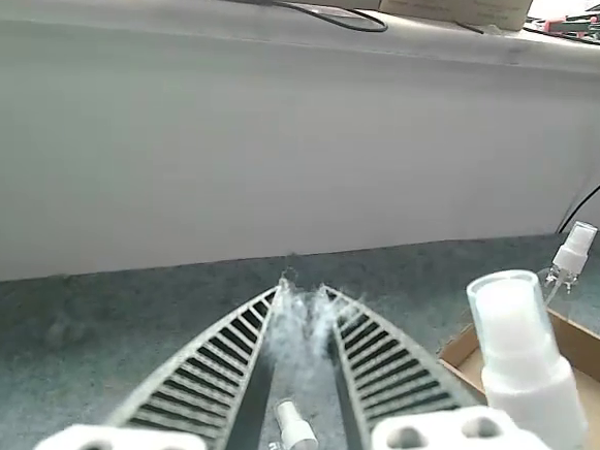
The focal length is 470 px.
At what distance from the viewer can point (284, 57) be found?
0.437 meters

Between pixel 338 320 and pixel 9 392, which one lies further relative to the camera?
pixel 9 392

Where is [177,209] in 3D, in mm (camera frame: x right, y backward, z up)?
(-124, -475, 16)

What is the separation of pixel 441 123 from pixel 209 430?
0.508 meters

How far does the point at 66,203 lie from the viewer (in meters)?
0.435

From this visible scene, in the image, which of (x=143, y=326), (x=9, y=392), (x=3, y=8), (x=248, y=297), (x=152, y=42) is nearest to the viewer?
(x=3, y=8)

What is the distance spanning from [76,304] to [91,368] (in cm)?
8.3

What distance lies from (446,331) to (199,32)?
36.0 cm

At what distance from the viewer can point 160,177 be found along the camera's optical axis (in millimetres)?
453

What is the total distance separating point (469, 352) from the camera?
1.425 feet

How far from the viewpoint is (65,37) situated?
0.370 metres

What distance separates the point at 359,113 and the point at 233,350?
0.421 metres

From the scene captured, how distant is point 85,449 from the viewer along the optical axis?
7.3 cm

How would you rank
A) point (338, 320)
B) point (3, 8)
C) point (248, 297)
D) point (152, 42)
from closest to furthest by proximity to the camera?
point (338, 320)
point (3, 8)
point (152, 42)
point (248, 297)

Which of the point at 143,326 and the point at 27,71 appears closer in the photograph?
the point at 27,71

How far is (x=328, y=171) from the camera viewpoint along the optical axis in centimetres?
51.4

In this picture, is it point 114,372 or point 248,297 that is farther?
point 248,297

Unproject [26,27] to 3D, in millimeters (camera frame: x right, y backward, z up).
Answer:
(-206, -355, 149)

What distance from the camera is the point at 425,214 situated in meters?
0.591

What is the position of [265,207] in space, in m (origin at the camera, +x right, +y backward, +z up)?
(-0.037, -0.509, 0.019)

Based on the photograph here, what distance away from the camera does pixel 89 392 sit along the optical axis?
1.186ft

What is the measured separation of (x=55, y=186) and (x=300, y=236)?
0.253 metres

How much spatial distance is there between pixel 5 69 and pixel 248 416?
383mm
